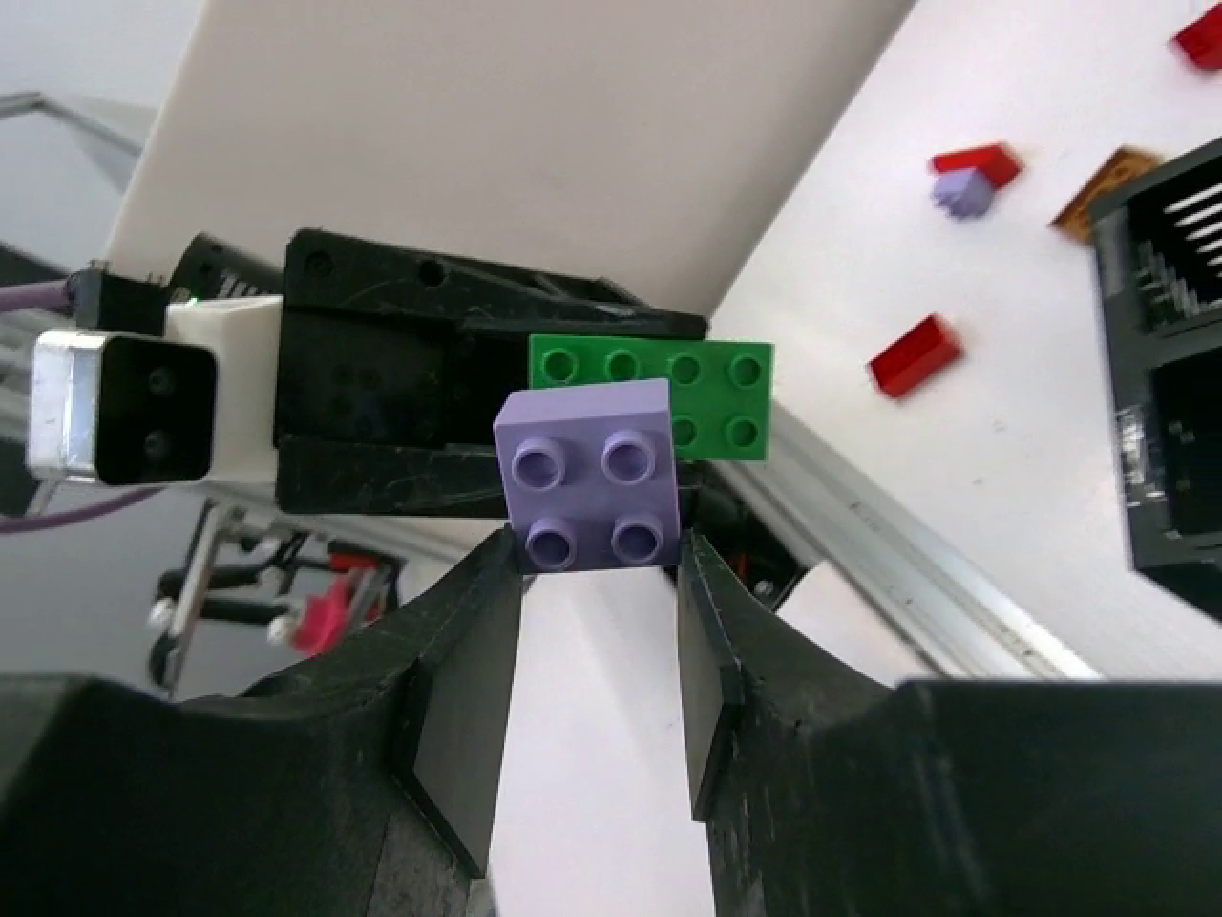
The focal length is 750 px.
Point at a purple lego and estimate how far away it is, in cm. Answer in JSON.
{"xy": [583, 449], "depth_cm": 13.4}
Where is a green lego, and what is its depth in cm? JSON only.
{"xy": [718, 377], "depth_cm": 18.4}
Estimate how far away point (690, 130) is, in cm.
79.7
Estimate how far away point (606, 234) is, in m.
0.820
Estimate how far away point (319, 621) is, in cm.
152.6
